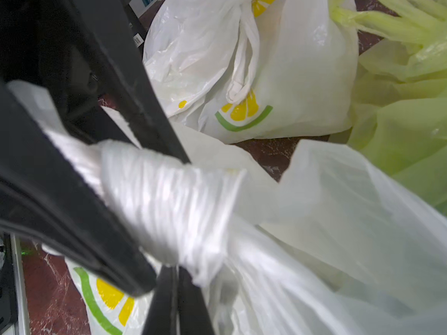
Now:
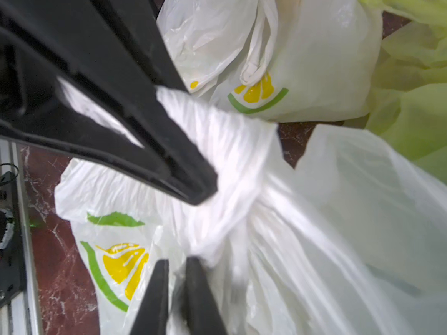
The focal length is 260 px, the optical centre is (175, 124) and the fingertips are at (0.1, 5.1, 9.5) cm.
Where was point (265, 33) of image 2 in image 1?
[248, 53]
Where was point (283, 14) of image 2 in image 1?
[264, 34]
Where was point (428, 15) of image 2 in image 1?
[398, 33]
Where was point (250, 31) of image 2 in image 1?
[233, 51]
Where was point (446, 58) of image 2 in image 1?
[416, 73]
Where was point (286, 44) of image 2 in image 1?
[268, 63]
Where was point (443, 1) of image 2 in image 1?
[411, 19]
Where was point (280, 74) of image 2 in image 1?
[264, 92]
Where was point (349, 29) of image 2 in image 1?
[325, 47]
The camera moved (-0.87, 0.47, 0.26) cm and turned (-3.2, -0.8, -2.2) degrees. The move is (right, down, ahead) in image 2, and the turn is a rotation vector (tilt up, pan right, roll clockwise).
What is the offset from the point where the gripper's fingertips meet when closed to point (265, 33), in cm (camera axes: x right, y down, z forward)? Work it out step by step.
In image 1: (248, 53)
Lens distortion: small
Corrected for the turn = (248, 53) rotated by (3.2, 0.8, 2.2) degrees = (256, 40)
Disparity in x = 256 − 265 = -9 px, too small to triangulate
Depth by eye ≈ 26.2 cm
Right of the camera ≈ 9.1 cm
Down from the camera ≈ -8.6 cm
From the fingertips = (right, down, depth) − fingertips = (9.1, -8.6, 26.2) − (0.1, 5.1, 9.5) = (9.0, -13.7, 16.7) cm
Between the fingers? no
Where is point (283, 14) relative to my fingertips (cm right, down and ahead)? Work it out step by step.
In image 1: (264, 34)
Lens distortion: small
Corrected for the turn = (264, 34) rotated by (3.2, 0.8, 2.2) degrees = (274, 21)
Disparity in x = 274 − 283 = -9 px, too small to triangulate
Depth by eye ≈ 26.1 cm
Right of the camera ≈ 10.9 cm
Down from the camera ≈ -10.3 cm
From the fingertips = (right, down, depth) − fingertips = (10.9, -10.3, 26.1) − (0.1, 5.1, 9.5) = (10.8, -15.4, 16.6) cm
Between the fingers? no
